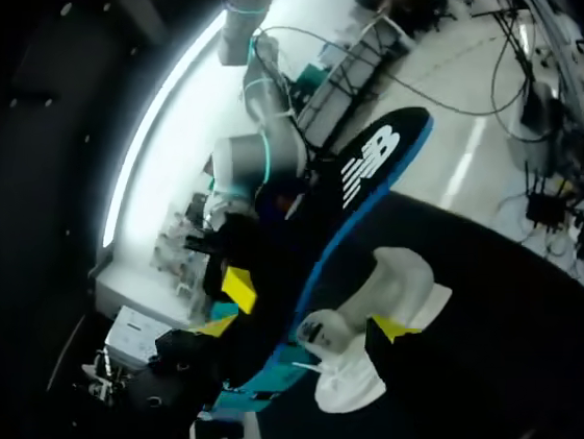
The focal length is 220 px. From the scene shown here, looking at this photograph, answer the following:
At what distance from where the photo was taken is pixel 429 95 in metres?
1.592

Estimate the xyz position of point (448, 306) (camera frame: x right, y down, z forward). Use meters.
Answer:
(0.210, 0.114, 0.225)

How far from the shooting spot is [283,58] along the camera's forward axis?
247.9 cm

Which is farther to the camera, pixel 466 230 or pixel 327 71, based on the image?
pixel 327 71

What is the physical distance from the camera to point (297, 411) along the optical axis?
13.56 inches

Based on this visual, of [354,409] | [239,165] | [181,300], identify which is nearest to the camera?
[354,409]

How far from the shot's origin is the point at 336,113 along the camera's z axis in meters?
3.030

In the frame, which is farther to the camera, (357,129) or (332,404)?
(357,129)

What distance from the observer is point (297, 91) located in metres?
2.401

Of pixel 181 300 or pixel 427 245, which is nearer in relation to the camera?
pixel 427 245

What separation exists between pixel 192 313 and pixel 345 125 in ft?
12.092

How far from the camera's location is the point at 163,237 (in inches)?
120.42

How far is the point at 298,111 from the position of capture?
2493mm

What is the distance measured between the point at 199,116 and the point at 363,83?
2509mm

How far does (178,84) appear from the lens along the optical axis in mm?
2438

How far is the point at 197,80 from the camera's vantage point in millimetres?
2463

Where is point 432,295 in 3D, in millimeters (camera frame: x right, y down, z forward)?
(183, 97, 232)

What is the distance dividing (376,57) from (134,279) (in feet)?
18.045

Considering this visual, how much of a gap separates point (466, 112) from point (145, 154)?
381.7 cm

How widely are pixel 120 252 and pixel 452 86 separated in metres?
5.131

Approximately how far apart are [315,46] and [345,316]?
3.432m

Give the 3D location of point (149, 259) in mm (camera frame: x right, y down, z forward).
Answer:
(-2428, 620, 3119)

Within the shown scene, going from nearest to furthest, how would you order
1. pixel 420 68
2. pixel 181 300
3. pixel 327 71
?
pixel 420 68 → pixel 327 71 → pixel 181 300
